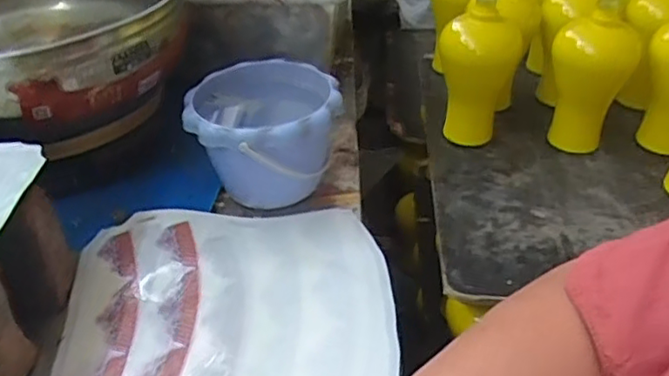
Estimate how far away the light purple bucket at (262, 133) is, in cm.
65.4
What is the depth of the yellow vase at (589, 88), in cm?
84.6
